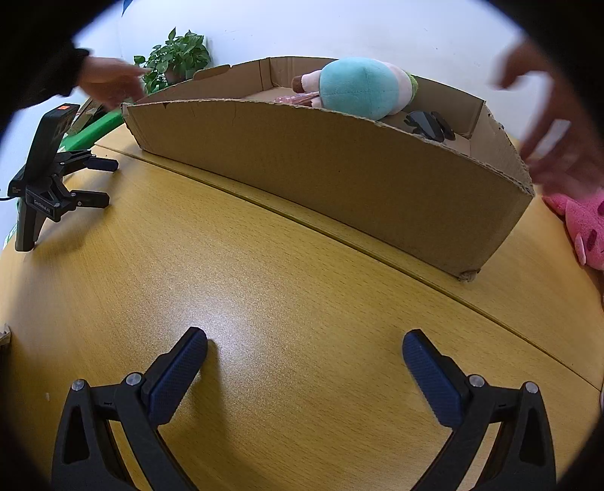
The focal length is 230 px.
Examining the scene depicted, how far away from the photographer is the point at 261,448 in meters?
0.072

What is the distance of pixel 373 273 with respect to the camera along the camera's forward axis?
0.399 feet

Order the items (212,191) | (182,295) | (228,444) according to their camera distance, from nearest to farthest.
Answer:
(228,444) < (182,295) < (212,191)

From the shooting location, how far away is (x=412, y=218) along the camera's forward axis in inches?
4.25

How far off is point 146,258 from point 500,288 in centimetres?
23.7

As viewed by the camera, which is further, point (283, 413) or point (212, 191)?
point (212, 191)

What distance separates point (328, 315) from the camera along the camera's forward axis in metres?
0.109

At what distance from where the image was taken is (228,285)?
4.77 inches

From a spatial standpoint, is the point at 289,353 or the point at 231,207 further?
the point at 231,207

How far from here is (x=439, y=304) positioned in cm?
10.7

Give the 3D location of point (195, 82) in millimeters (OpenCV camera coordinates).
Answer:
(-167, -264, 256)

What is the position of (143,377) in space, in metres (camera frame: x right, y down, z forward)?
(-0.057, 0.044, 0.059)

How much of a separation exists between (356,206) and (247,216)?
0.235 ft

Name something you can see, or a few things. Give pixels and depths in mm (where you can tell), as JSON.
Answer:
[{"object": "bright pink plush toy", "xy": [585, 227]}, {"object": "yellow wood-grain table", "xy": [264, 302], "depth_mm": 114}, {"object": "shallow brown cardboard box", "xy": [340, 178], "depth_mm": 115}]

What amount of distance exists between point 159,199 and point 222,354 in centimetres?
15.1

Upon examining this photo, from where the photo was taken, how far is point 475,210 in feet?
0.260

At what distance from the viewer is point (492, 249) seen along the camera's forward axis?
0.087 m

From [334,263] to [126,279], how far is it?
0.139 meters
